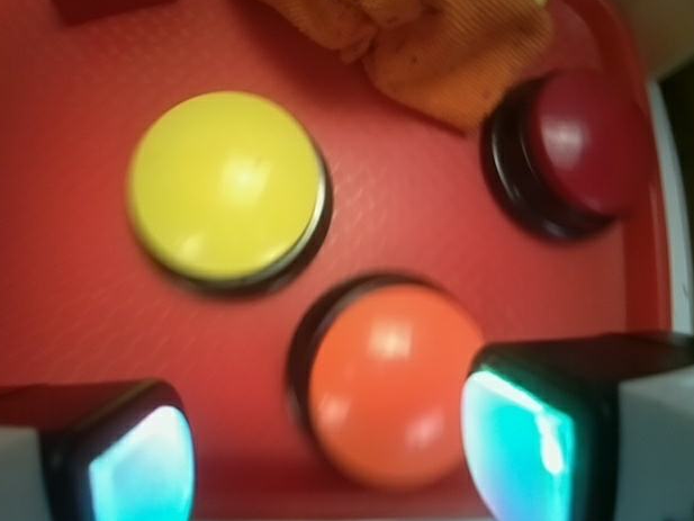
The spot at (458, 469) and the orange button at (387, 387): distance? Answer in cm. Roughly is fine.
6
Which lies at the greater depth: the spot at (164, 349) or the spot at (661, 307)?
spot at (661, 307)
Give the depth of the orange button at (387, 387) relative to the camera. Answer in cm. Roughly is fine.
13
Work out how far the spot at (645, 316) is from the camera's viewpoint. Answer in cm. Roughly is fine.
18
